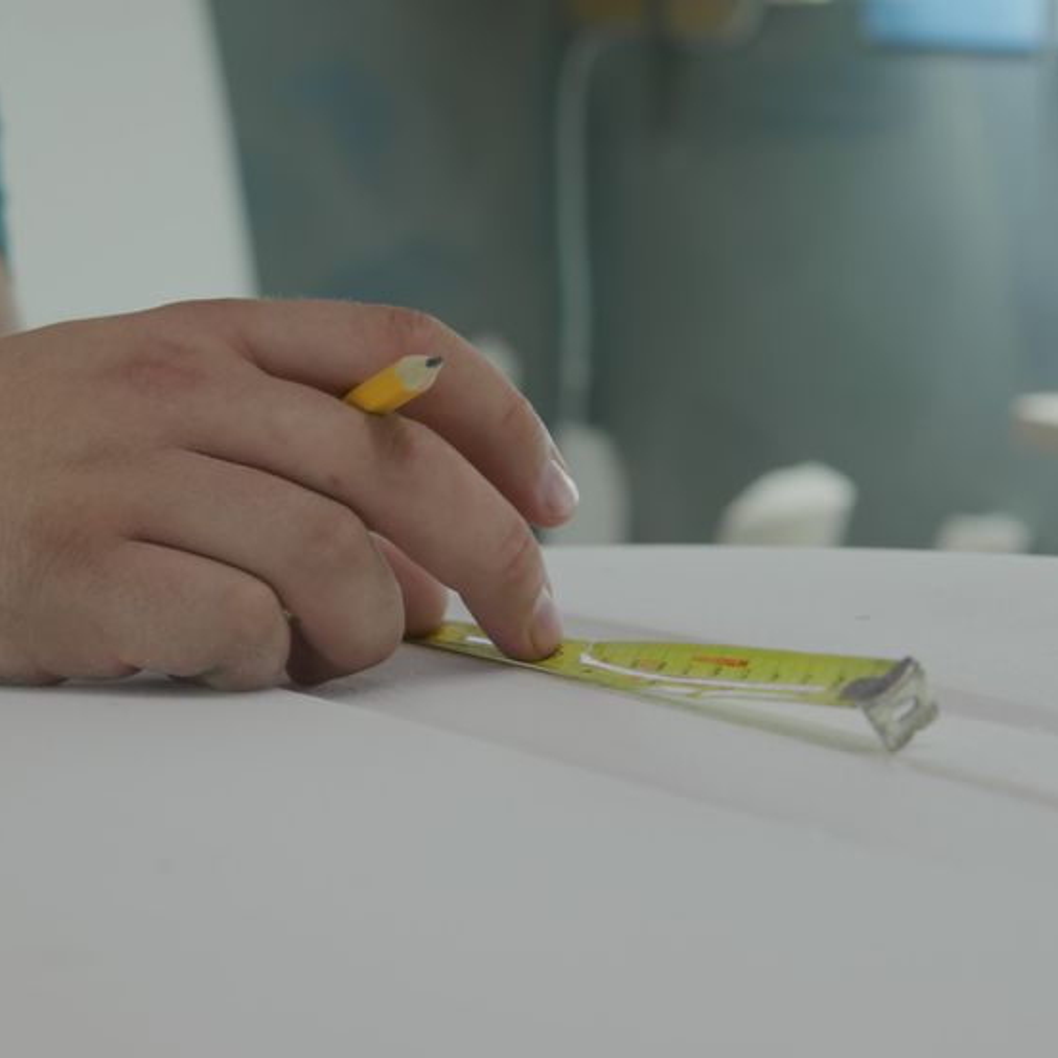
Estimate the camera's range to the tape measure at <731, 677>. (Unit: meters) Round it. Leave out the unit. 0.61
